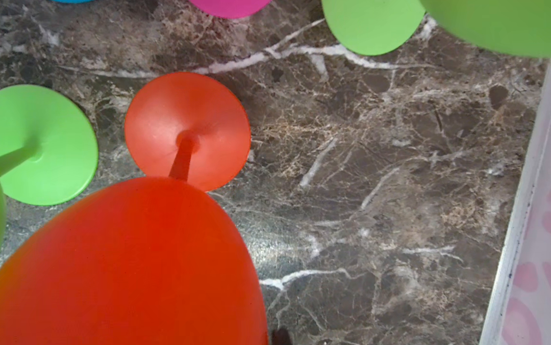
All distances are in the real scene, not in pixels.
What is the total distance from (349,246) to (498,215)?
0.436 feet

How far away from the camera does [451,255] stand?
0.942ft

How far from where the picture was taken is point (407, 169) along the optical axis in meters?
0.26

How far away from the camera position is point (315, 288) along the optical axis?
0.896 ft

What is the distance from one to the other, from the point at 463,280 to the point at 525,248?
0.12m

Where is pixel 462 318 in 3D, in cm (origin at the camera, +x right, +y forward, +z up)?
(17.4, 31.0, -12.6)

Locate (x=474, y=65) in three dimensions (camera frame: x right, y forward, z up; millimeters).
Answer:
(145, 239, 74)

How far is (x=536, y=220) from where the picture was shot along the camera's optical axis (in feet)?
1.14

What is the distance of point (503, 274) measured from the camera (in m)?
0.33

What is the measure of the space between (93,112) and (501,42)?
21.5cm

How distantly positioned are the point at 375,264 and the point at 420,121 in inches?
4.53

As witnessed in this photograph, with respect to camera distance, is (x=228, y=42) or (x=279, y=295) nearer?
(x=228, y=42)

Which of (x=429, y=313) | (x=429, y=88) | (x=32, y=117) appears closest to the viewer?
(x=32, y=117)

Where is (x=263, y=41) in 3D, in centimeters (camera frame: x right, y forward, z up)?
(-0.8, 20.9, 8.0)

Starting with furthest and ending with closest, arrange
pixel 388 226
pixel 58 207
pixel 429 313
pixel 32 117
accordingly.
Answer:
pixel 429 313, pixel 388 226, pixel 58 207, pixel 32 117

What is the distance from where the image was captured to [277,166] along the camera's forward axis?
9.31 inches

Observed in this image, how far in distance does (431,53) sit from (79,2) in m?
0.23

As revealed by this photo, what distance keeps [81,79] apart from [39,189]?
75 mm

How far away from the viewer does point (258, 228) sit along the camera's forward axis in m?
0.25

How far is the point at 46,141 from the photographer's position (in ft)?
0.66

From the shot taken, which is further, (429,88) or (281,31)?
(429,88)

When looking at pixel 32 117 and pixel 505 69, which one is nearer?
pixel 32 117

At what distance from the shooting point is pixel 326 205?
253mm
